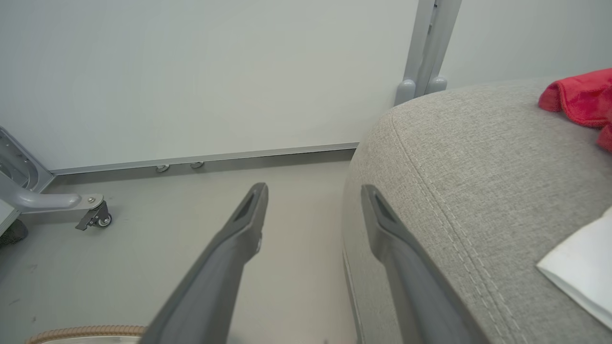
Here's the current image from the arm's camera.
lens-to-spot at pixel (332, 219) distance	53 cm
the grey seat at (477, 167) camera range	16 cm
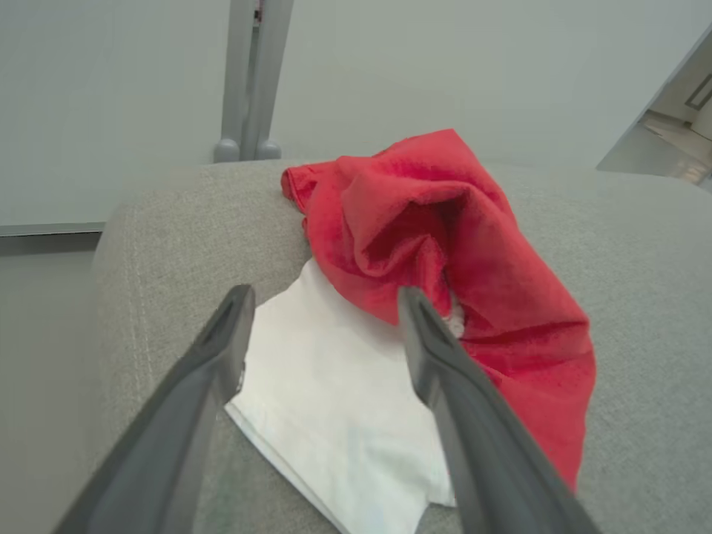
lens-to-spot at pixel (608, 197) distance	47 cm
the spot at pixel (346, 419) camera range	16 cm
